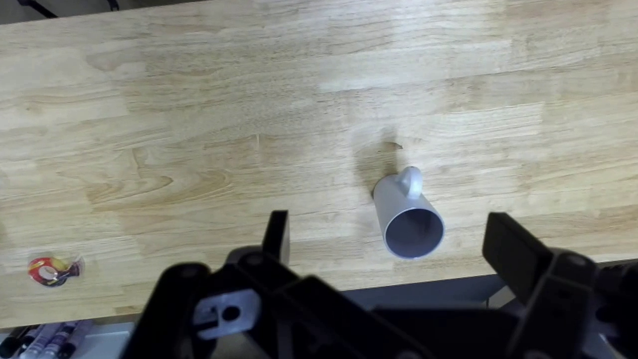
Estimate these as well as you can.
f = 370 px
In the real world, how wide is the cup near (391, 196) in meters? -> Around 0.074 m
What's the span of the cup near (391, 196) along its longest direction in meters? -> Around 0.137 m
What is the depth value of the cup near (391, 196) in meters? -> Around 0.533 m
